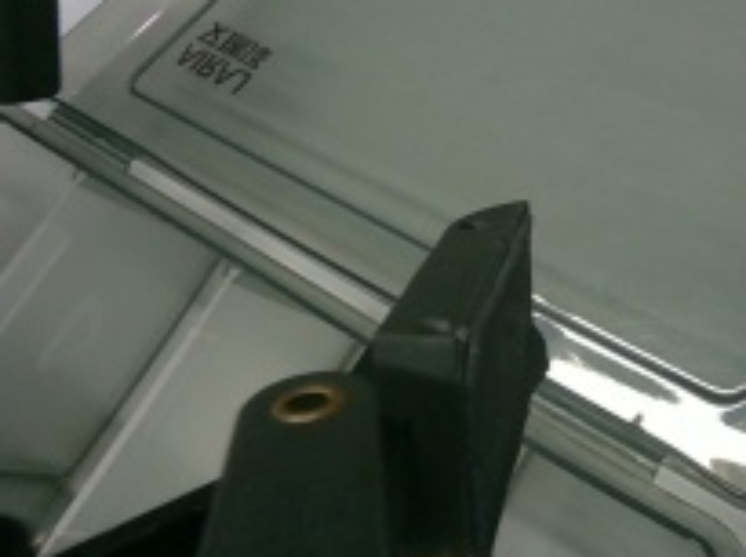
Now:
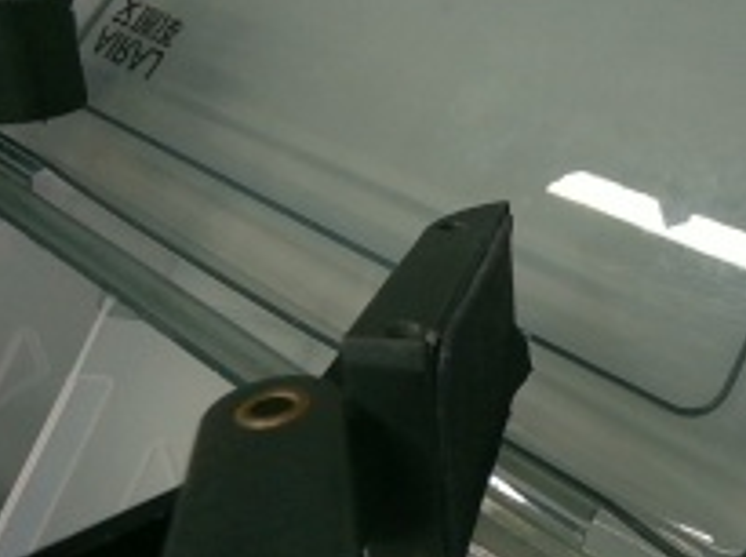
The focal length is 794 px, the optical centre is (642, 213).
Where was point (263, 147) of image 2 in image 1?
[323, 165]
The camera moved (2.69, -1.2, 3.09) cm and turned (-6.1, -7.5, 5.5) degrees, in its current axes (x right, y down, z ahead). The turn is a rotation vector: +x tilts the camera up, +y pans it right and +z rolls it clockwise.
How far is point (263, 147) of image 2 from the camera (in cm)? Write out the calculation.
Same point in image 1: (323, 165)
Lens distortion: small
With the camera's turn undone = (323, 165) rotated by (6.1, 7.5, -5.5) degrees = (429, 108)
Disparity in x = 429 - 263 = 166 px
Pixels from centre = 429 - 642 = -213 px
Depth = (focal length * move right - pixels from centre * move ahead) / disparity = (794 * 2.69 - (-213) * 3.09) / 166 = (2135.86 - (-658.17)) / 166 = 2794.03 / 166 = 16.8 cm
